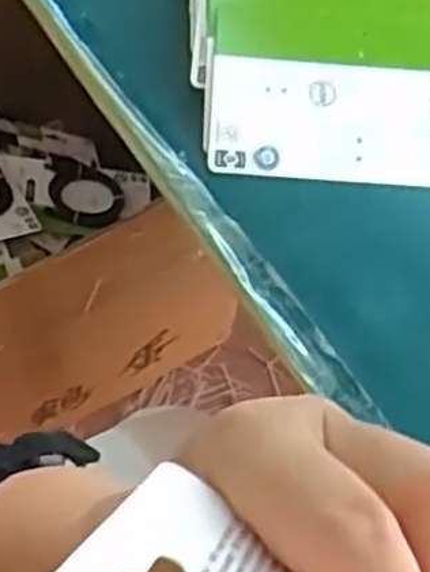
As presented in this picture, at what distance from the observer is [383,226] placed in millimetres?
476

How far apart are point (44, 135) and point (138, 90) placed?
0.533 metres

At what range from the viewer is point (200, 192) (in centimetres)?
48.5

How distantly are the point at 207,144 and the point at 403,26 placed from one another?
0.136 m

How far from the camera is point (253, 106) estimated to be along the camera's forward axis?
501mm

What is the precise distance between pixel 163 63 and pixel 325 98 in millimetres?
99

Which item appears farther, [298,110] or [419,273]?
[298,110]

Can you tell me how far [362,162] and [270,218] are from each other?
0.067m

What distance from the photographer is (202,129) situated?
50.3cm

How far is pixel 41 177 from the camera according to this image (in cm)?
94.3

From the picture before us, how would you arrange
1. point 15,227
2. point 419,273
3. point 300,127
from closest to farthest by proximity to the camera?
point 419,273, point 300,127, point 15,227

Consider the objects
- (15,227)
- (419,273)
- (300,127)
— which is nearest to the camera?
(419,273)

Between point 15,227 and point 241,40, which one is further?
point 15,227

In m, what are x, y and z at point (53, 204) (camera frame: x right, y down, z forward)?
(-0.175, -0.088, 0.923)

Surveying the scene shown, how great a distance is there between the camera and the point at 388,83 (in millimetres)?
513

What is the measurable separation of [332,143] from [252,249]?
8.5 cm

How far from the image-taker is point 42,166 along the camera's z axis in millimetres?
953

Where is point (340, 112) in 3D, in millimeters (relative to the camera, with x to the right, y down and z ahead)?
(72, -100, 510)

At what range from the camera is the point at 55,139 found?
102.1cm

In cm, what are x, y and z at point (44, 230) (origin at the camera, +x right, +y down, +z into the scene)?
(-17.9, -5.8, 89.2)

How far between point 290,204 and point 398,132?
0.257 feet

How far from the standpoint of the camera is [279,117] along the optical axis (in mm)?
504

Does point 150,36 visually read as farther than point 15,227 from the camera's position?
No
